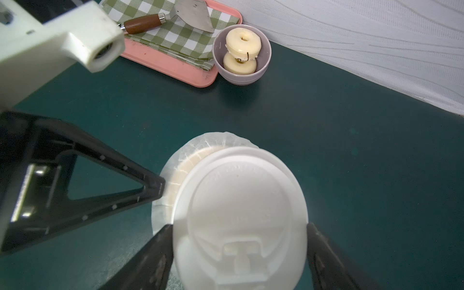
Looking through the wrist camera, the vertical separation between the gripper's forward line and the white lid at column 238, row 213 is 0.6 centimetres up.
